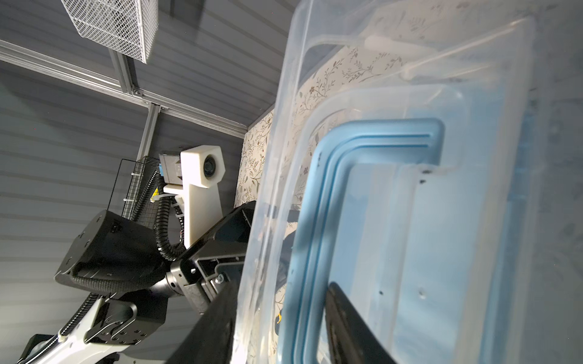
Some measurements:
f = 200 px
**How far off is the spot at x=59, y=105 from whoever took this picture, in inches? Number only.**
26.0

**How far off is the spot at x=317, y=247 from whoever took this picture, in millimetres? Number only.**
95

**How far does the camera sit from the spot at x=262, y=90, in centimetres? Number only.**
68.7

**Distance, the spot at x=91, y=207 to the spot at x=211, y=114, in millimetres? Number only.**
524

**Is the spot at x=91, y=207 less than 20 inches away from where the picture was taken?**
no

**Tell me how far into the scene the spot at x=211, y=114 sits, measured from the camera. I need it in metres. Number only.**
0.891

